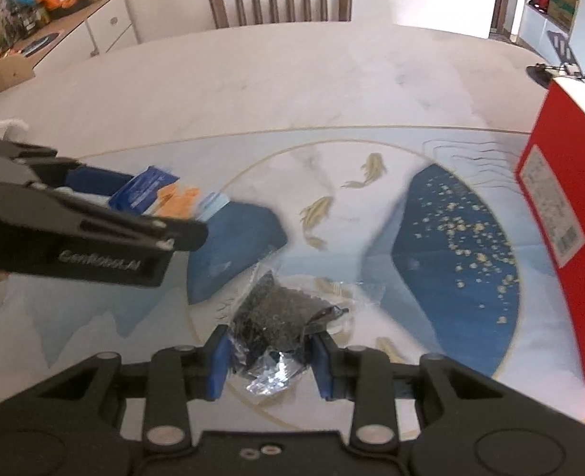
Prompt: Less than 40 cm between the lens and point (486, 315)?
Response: Yes

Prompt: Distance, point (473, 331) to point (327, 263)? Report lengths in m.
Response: Approximately 0.100 m

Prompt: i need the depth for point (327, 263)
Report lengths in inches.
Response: Approximately 8.6 in

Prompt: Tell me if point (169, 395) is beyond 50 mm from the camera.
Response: Yes

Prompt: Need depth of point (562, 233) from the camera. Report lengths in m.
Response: Approximately 0.188 m

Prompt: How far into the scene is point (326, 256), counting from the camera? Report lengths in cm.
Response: Approximately 22.1 cm

